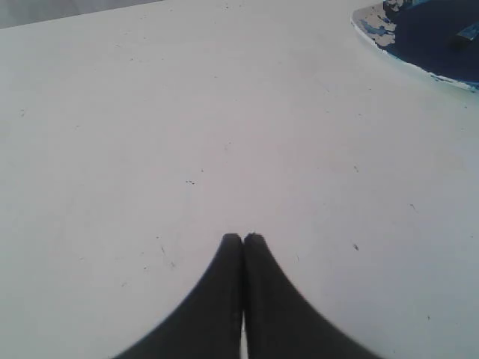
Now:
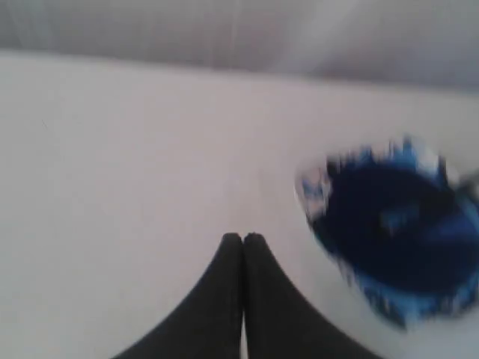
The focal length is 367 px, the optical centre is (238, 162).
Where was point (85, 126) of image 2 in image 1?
[158, 39]
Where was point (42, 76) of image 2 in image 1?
[119, 24]
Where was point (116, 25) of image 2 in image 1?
out of view
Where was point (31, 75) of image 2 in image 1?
[110, 25]
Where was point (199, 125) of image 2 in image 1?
[258, 20]
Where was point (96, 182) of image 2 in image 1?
[173, 63]
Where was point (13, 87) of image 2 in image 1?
[98, 33]
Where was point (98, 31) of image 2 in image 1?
out of view
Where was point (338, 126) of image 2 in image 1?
out of view
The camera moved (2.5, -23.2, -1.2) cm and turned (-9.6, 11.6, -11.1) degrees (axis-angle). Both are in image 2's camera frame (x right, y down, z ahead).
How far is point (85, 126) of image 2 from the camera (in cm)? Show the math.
Match in image 1: (158, 39)
Lens distortion: small
With the camera's turn undone = (158, 39) rotated by (9.6, -11.6, 11.1) degrees = (102, -68)
Parallax in y = -68 - 126 = -194 px
Pixels from centre = -68 - 162 = -230 px
Depth = (focal length * move down - pixels from centre * move ahead) / parallax = (367 * (-23.2) - (-230) * (-1.2)) / (-194) = (-8514.4 - 276) / (-194) = -8790.4 / (-194) = 45.3 cm
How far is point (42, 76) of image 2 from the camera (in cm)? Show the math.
Match in image 1: (119, 24)
Lens distortion: small
With the camera's turn undone = (119, 24) rotated by (9.6, -11.6, 11.1) degrees = (56, -101)
Parallax in y = -101 - 76 = -177 px
Pixels from centre = -101 - 162 = -263 px
Depth = (focal length * move down - pixels from centre * move ahead) / parallax = (367 * (-23.2) - (-263) * (-1.2)) / (-177) = (-8514.4 - 315.6) / (-177) = -8830 / (-177) = 49.9 cm
